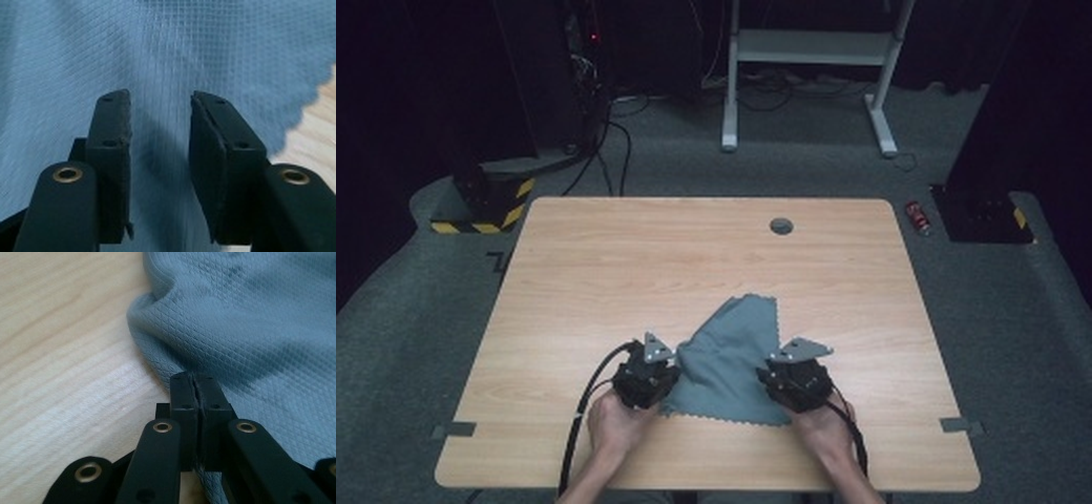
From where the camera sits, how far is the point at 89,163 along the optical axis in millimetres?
73

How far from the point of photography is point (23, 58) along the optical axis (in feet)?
0.387

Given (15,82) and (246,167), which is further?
(15,82)

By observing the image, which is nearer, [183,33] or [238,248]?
[238,248]

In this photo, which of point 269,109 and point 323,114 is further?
point 323,114

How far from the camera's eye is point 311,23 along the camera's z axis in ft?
0.463

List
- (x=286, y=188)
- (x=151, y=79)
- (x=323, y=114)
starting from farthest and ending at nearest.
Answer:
(x=323, y=114) → (x=151, y=79) → (x=286, y=188)

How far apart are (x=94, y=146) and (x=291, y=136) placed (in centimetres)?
8.2

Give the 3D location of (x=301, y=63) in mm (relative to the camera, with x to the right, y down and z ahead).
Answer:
(48, -23, 133)

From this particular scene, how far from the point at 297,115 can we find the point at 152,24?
63mm

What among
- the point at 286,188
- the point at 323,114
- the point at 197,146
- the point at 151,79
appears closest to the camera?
the point at 286,188

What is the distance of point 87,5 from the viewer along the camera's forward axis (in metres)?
0.132

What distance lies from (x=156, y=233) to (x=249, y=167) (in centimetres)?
3.4

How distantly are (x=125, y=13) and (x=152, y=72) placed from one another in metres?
0.030

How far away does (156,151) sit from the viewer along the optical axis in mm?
105

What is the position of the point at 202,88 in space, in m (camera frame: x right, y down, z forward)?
(0.011, -0.013, 0.117)

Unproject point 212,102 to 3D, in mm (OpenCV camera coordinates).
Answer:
(11, -6, 92)

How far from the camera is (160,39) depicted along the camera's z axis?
0.126 meters

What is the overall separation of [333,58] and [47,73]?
119mm

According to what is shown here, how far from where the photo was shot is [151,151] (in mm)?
105

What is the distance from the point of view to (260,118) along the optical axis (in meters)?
0.122

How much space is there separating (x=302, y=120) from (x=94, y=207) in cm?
9.9

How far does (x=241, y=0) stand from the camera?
13.9cm
